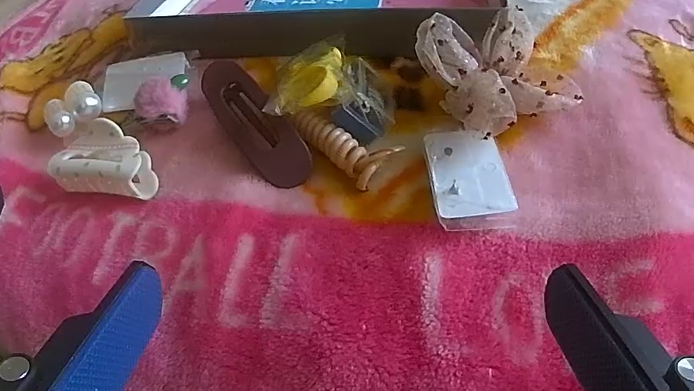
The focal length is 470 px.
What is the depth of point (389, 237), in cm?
22.9
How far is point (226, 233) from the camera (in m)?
0.24
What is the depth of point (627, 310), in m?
0.18
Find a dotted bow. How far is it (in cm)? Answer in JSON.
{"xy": [486, 78], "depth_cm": 25.6}
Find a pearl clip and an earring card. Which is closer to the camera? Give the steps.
Pearl clip: pixel (72, 105), depth ~ 29.6 cm
Earring card: pixel (470, 178), depth ~ 23.7 cm
Depths: 23.7 < 29.6
Closer to the camera: earring card
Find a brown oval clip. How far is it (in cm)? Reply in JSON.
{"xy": [255, 121], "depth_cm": 27.7}
